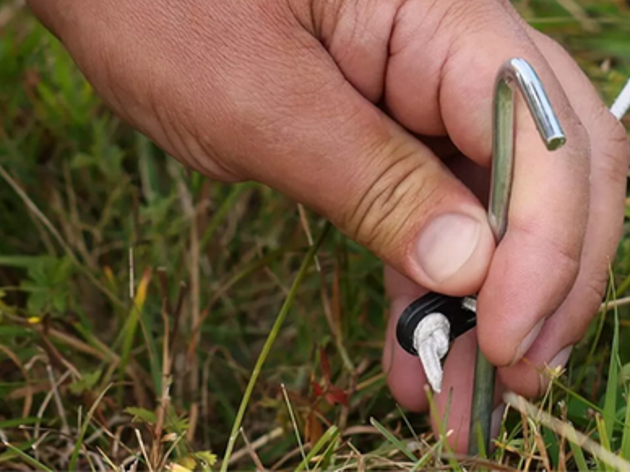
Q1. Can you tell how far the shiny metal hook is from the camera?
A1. ~16.5 inches

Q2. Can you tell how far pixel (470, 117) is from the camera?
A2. ~16.7 inches

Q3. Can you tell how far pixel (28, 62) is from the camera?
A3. ~21.9 inches

